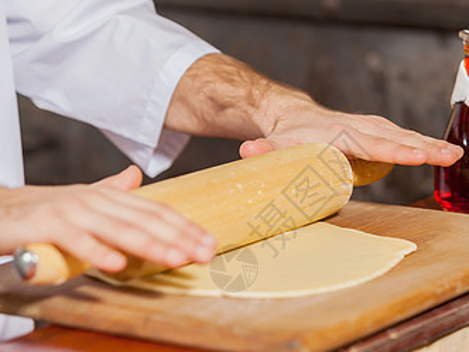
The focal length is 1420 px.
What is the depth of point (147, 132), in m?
1.920
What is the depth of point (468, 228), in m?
1.441
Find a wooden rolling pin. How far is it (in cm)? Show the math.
Location: (232, 202)
Opposite edges: (17, 270), (390, 166)
Apparent span = √((390 - 17)² + (270 - 166)²) = 387 px
Physical span ≈ 38.2 cm
Distance = focal length × physical span / apparent span = 1420 × 38.2 / 387 = 140.2 cm
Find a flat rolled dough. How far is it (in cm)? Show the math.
Location: (286, 265)
Opposite edges: (96, 276), (416, 248)
Apparent span = √((416 - 96)² + (276 - 248)²) = 321 px
Physical span ≈ 30.2 cm
Distance = focal length × physical span / apparent span = 1420 × 30.2 / 321 = 133.6 cm
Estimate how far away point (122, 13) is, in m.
1.905
